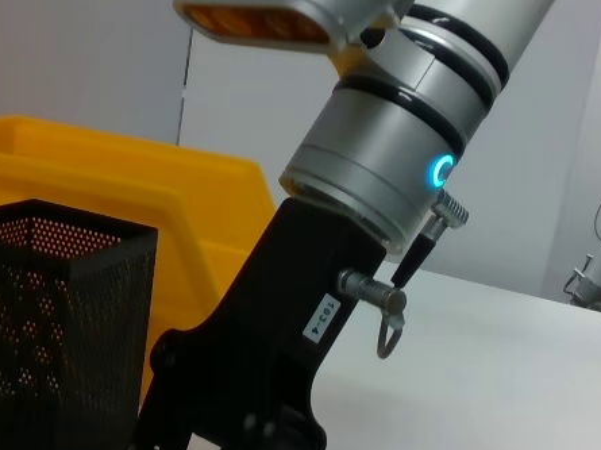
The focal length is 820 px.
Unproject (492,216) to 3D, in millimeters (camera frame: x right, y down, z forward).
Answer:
(191, -8, 833)

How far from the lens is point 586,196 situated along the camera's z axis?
2587 millimetres

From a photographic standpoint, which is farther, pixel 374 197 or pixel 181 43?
pixel 181 43

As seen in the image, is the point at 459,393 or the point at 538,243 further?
the point at 538,243

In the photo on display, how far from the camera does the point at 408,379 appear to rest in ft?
1.77

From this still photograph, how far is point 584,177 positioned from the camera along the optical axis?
2.59 metres

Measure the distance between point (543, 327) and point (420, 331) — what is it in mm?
124

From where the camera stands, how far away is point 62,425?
33.2 cm

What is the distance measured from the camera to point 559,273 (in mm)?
2670

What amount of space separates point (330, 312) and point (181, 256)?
5.66 inches

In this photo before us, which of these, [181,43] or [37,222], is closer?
[37,222]

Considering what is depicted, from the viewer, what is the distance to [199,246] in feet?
1.38

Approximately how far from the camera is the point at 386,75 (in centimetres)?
30.5

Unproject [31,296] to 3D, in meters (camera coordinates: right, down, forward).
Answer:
(-0.105, 0.028, 0.320)

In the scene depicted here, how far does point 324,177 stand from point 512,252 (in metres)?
0.57

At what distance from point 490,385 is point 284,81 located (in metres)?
0.43

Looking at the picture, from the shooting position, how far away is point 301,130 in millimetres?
866
